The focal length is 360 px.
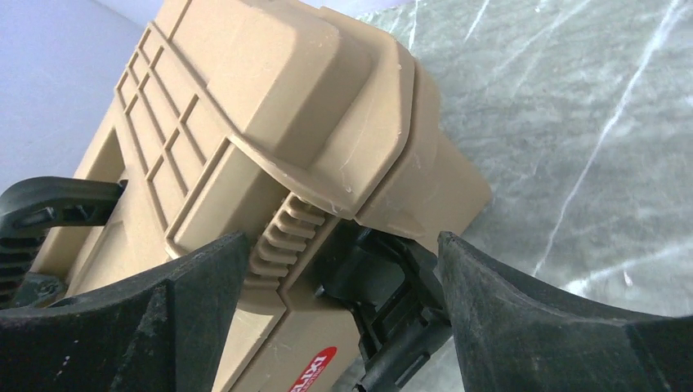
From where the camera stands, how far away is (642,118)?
0.794 feet

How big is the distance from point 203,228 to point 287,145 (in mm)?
49

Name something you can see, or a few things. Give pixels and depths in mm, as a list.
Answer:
- black latch [385, 286]: 174 mm

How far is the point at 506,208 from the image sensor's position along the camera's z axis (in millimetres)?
283

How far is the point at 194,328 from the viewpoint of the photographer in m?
0.102

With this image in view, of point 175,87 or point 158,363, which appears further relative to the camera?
point 175,87

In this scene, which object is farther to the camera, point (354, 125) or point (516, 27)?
point (516, 27)

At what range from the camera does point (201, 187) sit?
148 millimetres

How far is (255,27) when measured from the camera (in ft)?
0.522

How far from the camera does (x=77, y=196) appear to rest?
211 millimetres

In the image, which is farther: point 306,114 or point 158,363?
point 306,114

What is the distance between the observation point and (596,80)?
0.873 feet

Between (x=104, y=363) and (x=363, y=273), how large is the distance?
0.113 m

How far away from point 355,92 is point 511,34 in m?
0.246

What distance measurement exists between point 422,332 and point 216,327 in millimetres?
78

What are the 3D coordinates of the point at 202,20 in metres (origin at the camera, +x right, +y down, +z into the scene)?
(-0.088, -0.101, 0.206)

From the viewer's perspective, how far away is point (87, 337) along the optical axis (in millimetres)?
61

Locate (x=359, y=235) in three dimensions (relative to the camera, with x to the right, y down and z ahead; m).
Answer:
(0.003, 0.019, 0.161)
